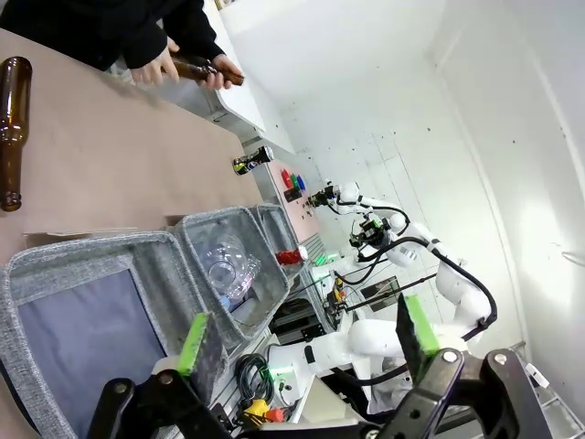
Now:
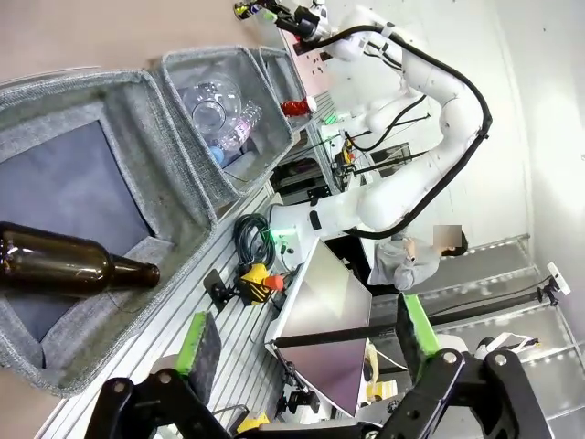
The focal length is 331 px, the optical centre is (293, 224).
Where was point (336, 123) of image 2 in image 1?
[326, 264]
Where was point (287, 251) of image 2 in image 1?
[285, 387]
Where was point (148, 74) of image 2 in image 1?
[172, 236]
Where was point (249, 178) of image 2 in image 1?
[252, 323]
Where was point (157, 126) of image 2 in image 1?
[180, 280]
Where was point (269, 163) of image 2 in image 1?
[269, 310]
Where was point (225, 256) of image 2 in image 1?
[227, 392]
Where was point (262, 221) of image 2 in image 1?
[261, 360]
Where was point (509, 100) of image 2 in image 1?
[489, 217]
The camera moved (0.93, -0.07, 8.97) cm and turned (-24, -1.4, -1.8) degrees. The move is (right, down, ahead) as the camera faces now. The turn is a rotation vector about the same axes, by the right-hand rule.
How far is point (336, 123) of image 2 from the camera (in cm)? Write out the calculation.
In image 1: (326, 264)
Lens distortion: small
Without the rotation = (326, 264) rotated by (24, 1.4, 1.8) degrees = (337, 123)
Parallax in x = 337 - 336 = 1 px, too small to triangulate
Depth by eye ~ 199.3 cm
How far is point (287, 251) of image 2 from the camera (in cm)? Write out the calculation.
In image 1: (285, 387)
Lens distortion: too large to triangulate
Depth by eye ~ 100.0 cm
